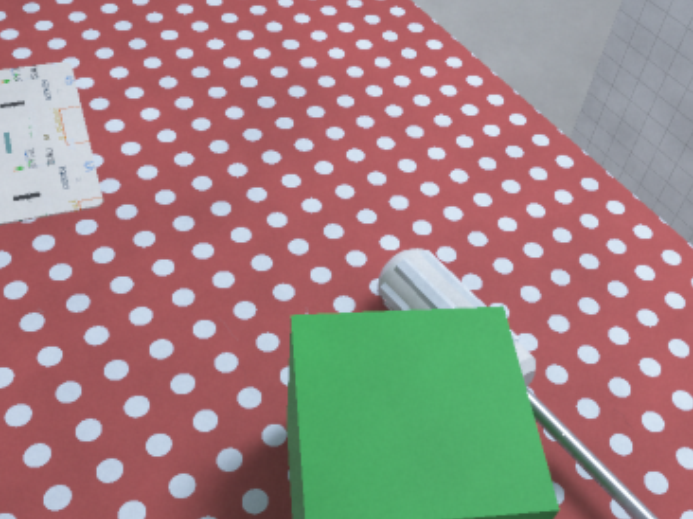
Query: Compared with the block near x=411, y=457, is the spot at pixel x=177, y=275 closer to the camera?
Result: nope
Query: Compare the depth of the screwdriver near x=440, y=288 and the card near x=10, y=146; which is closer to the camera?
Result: the screwdriver
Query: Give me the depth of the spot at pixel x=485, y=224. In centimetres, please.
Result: 30.9 cm
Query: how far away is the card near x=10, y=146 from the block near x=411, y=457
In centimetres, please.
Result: 21.1 cm
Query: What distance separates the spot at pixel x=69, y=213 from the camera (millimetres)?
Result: 297 mm
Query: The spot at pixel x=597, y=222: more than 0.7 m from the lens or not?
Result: nope
